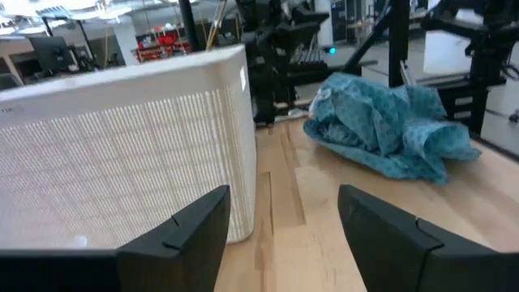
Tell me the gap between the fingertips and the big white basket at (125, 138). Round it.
About 0.21 m.
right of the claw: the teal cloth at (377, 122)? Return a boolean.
True
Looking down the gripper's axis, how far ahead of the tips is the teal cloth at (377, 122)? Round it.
About 0.30 m.
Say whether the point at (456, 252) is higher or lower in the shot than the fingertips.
Lower.
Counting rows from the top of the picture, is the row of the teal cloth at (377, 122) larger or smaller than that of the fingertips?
Smaller.
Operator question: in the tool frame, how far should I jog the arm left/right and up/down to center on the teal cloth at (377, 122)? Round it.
Right: 0.17 m / down: 0.05 m.
